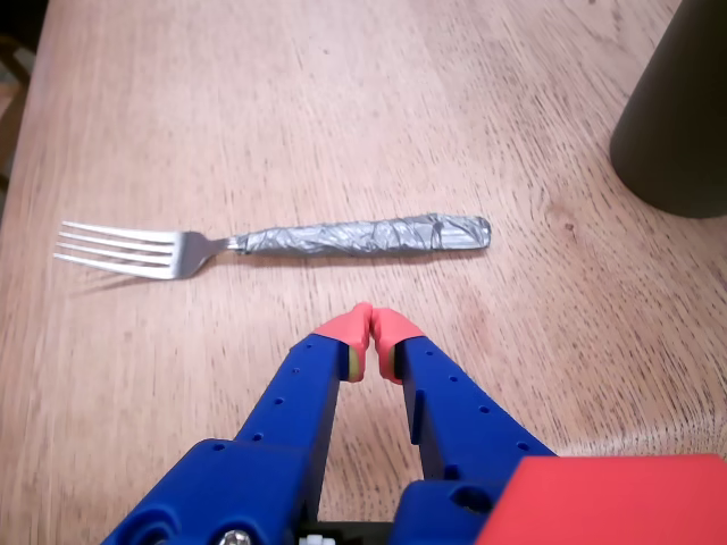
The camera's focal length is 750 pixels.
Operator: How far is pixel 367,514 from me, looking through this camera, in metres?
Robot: Estimated at 0.240 m.
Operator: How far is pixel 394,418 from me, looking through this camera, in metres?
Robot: Estimated at 0.261 m.
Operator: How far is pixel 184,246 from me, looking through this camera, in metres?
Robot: Estimated at 0.303 m.
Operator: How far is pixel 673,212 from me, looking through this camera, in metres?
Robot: Estimated at 0.315 m.
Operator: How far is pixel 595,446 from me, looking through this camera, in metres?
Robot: Estimated at 0.252 m.
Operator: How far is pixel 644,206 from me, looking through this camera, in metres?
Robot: Estimated at 0.322 m.
